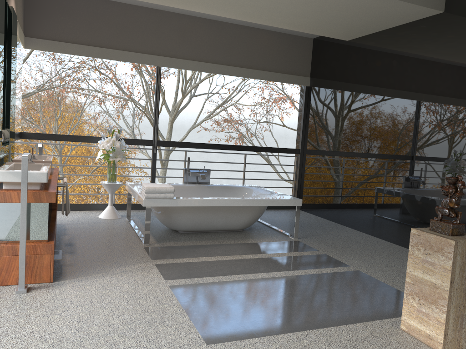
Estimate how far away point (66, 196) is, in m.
3.980
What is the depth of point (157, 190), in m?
4.340
